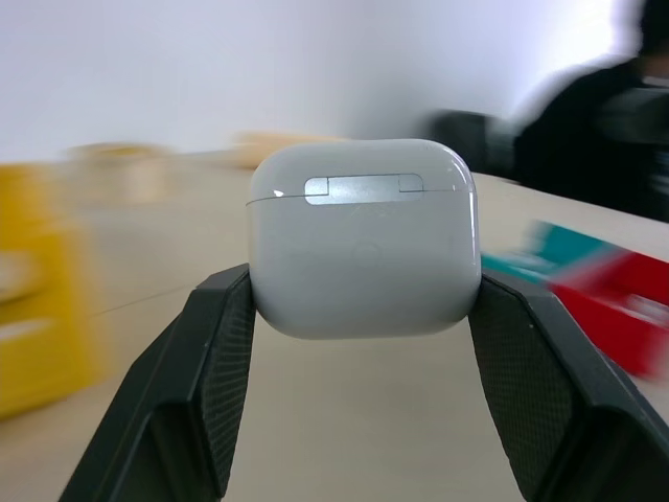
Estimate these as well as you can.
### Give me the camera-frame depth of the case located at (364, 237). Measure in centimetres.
About 9.0 cm.

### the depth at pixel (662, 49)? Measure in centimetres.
It's about 83.3 cm away.

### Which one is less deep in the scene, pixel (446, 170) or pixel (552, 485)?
Pixel (552, 485) is the nearer one.

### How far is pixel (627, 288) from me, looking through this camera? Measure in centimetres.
That's 38.4 cm.

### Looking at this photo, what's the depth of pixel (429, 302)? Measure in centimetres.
Maybe 9.0 cm.

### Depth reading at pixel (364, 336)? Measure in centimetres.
Around 9.5 cm.

